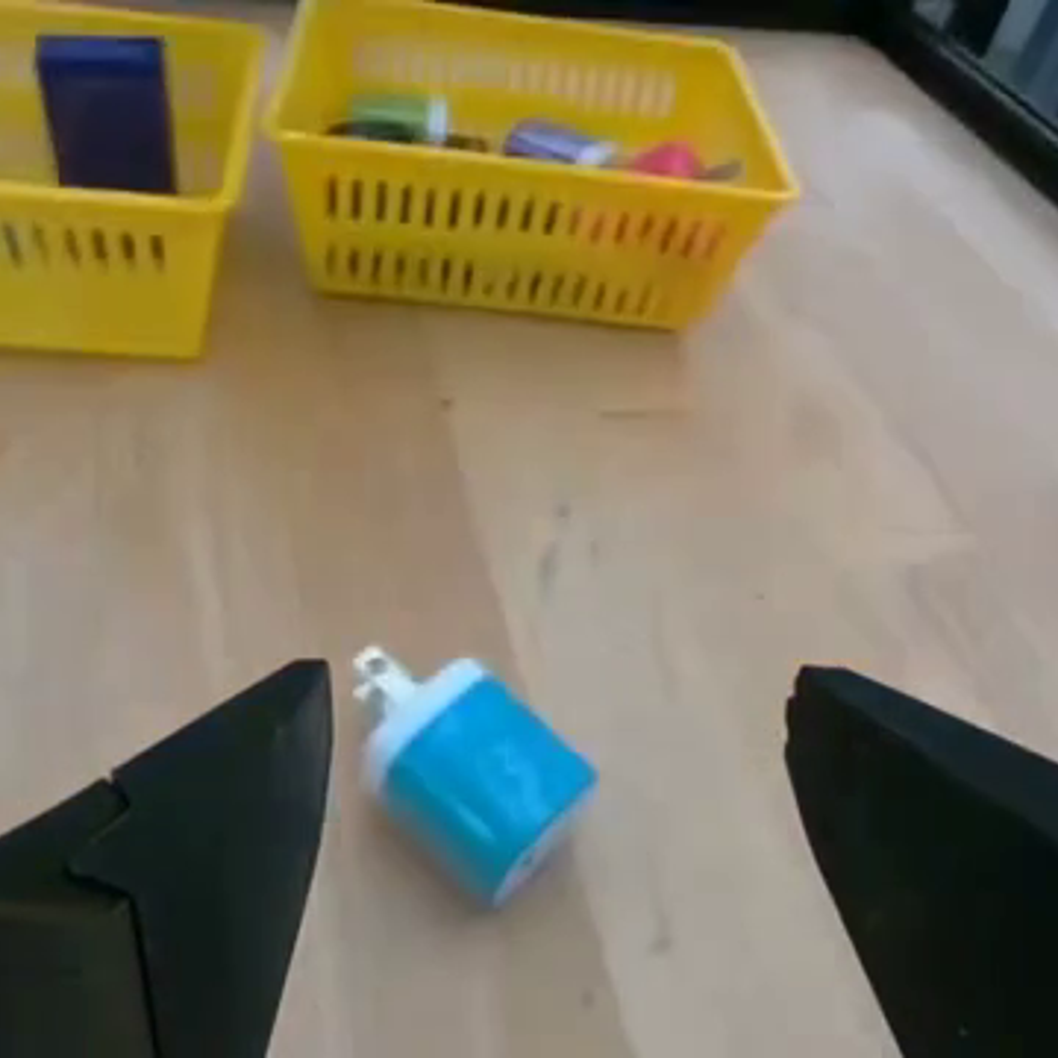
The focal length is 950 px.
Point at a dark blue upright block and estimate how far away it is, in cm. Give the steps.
Position in the image: (101, 110)
Endpoints: (44, 118), (171, 110)
Size in pixels = √((171 − 44)² + (118 − 110)²) = 127 px
Actual size ≈ 3.4 cm
Depth = focal length × actual size ÷ size in pixels = 950 × 3.4 ÷ 127 = 25.4 cm
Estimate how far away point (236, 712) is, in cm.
8.9
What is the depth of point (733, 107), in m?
0.313
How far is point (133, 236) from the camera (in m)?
0.232
